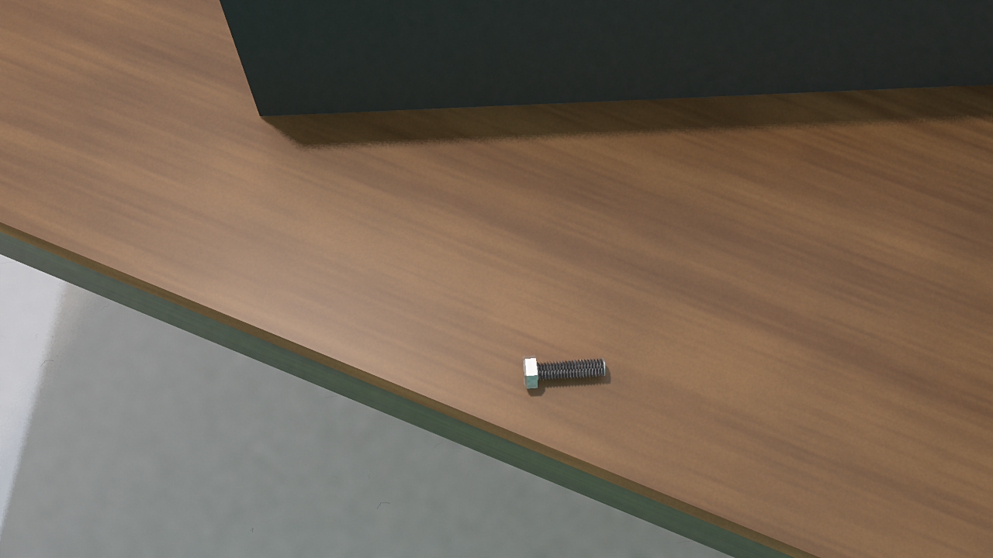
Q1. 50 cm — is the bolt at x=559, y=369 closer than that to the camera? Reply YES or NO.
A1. YES

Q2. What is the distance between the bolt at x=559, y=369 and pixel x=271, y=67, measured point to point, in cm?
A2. 10.9

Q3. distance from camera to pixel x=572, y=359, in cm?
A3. 33.9

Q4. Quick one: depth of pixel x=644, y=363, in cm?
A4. 34.4

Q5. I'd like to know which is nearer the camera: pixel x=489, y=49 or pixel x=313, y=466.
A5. pixel x=489, y=49

